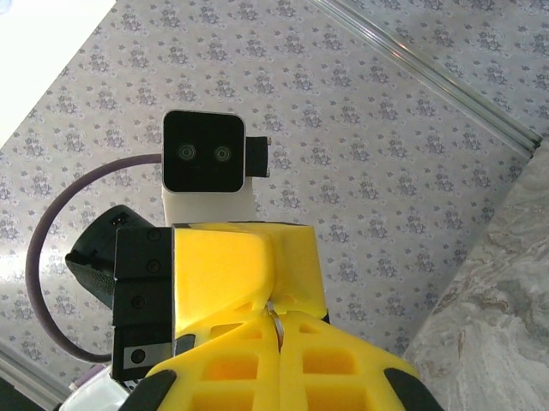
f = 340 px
What's the distance from my viewpoint to the spot at (273, 312)? Roughly is fine.
~9 centimeters.
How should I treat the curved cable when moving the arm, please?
Please move the arm gently and leave the cable some slack, so that it isn't snagged, pulled or sharply bent.
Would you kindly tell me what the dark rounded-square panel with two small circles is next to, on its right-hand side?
It is next to a small black block that sticks out on its right.
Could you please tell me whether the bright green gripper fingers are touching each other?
The gripper fingers are actually yellow rather than green, and they appear to be meeting at the middle.
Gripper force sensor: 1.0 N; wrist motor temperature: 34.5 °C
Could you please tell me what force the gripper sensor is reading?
The gripper force sensor is reading 1.0 N.
